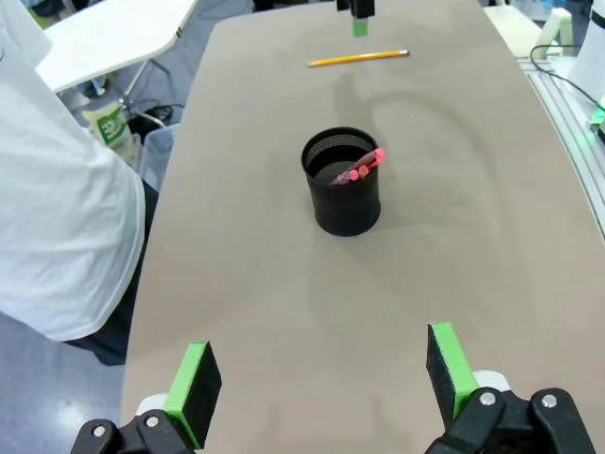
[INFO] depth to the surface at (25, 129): 0.42 m
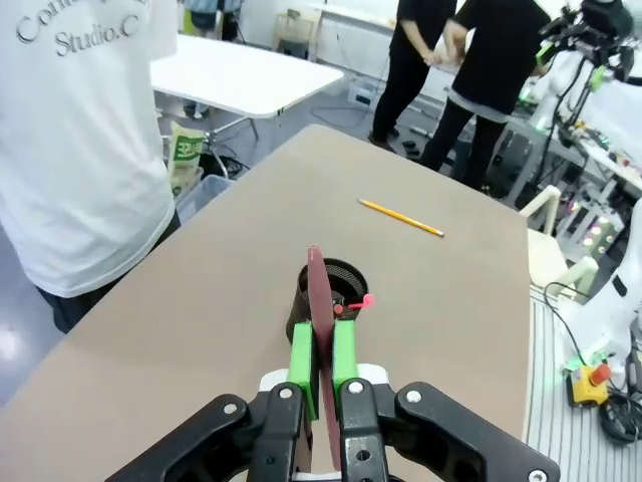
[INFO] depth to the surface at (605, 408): 0.58 m
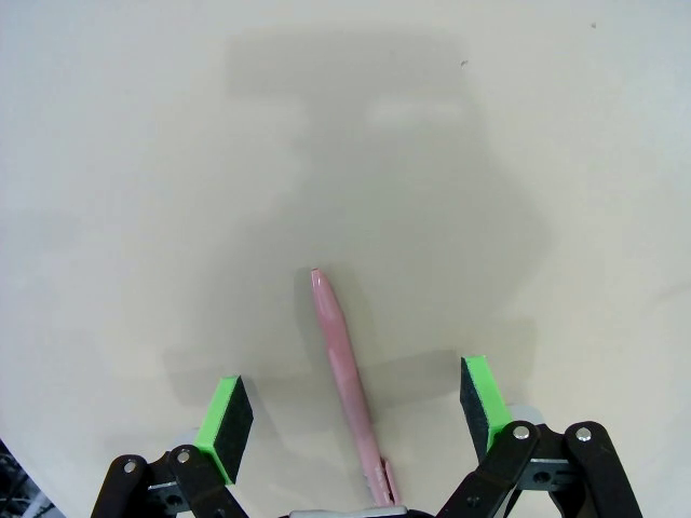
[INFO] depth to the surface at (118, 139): 0.13 m
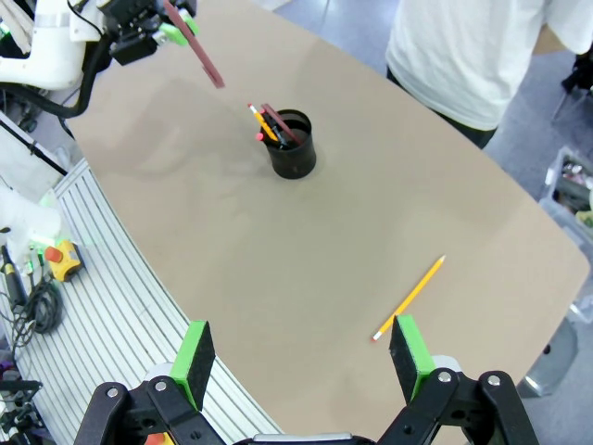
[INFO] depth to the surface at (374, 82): 0.64 m
